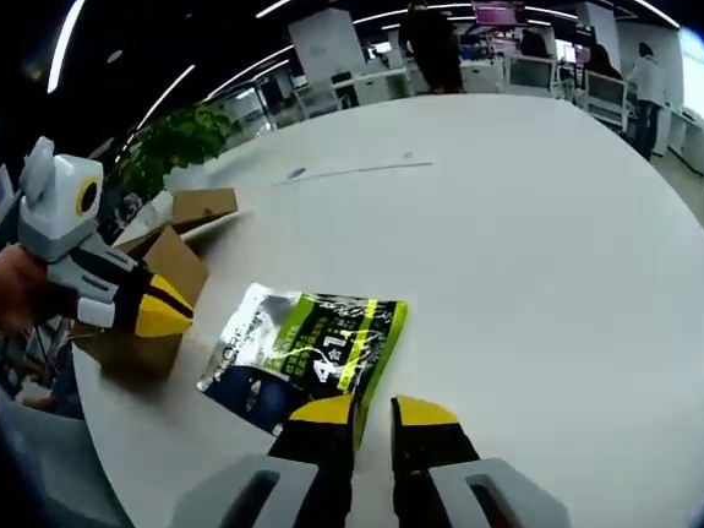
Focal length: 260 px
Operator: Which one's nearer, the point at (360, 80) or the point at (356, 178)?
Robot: The point at (356, 178)
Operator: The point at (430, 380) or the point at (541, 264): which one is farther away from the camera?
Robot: The point at (541, 264)
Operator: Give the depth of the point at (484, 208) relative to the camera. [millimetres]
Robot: Approx. 234 millimeters
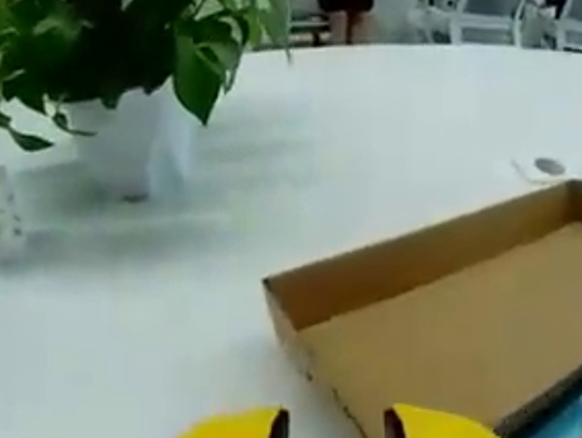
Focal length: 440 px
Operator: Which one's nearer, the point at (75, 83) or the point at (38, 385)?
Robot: The point at (38, 385)
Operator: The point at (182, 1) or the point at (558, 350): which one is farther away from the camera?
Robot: The point at (182, 1)
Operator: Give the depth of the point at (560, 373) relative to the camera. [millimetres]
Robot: Approx. 153 millimeters
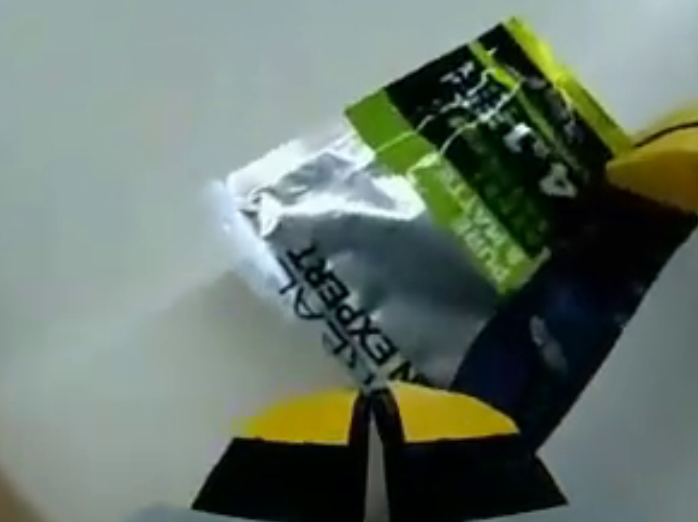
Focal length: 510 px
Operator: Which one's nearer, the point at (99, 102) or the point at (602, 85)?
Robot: The point at (99, 102)
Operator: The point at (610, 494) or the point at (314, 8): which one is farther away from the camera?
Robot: The point at (314, 8)
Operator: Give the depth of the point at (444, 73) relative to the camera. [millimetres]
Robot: Approx. 168 millimeters
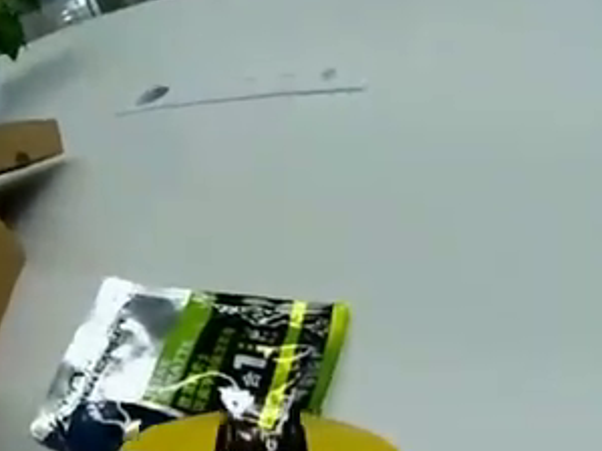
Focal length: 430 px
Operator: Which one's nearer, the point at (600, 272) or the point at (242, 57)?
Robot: The point at (600, 272)
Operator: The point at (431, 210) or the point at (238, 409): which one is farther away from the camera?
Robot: The point at (431, 210)
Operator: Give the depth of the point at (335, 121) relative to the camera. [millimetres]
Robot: Approx. 355 millimeters
